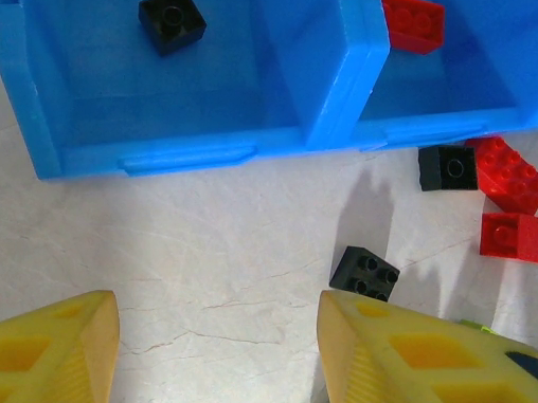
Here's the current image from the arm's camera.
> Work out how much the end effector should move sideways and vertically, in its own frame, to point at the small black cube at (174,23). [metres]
Shift 0.025 metres to the left and 0.034 metres up.
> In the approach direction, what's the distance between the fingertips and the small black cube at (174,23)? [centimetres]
Approximately 20.0 centimetres.
